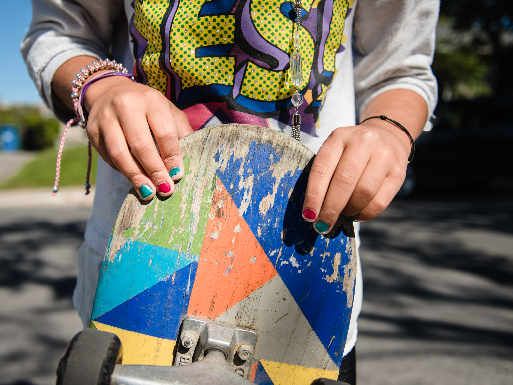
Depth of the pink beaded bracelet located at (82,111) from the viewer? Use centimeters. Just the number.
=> 37.1
